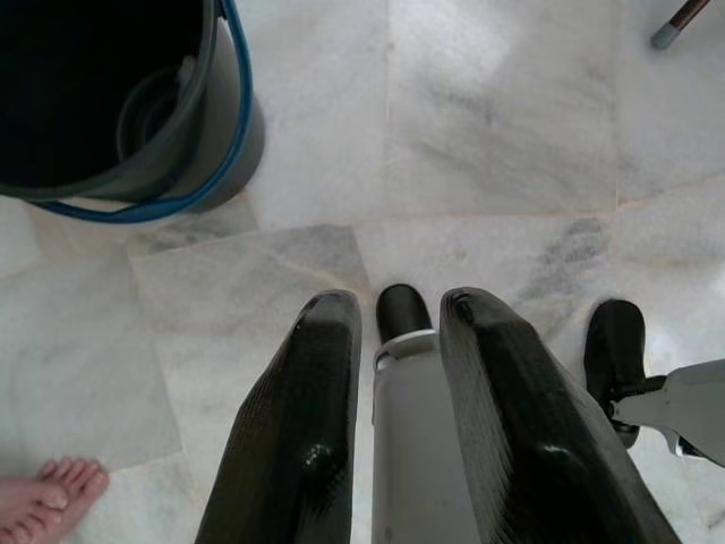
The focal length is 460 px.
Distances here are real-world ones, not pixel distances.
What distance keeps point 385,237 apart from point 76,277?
453 millimetres

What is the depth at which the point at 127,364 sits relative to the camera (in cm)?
66.1

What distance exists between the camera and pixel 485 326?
74 mm

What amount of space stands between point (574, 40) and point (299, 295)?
0.528 metres

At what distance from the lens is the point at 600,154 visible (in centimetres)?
64.0

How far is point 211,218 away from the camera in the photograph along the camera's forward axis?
0.658 metres

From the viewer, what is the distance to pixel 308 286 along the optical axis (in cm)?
64.9

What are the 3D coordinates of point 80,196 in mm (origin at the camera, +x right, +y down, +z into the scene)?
(-246, -69, 392)

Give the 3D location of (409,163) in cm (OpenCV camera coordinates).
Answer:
(5.7, -15.7, 64.4)

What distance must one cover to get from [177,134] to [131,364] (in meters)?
0.418

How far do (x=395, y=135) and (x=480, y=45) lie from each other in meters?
0.175

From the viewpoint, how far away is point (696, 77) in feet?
2.100

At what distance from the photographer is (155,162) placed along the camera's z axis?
1.278 feet

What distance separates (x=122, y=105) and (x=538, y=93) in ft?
1.901

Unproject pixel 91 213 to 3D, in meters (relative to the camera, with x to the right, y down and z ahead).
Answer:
(-0.284, -0.065, 0.469)

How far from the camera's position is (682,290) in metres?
0.633

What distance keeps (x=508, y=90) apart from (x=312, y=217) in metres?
0.327

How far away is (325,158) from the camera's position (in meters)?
0.649
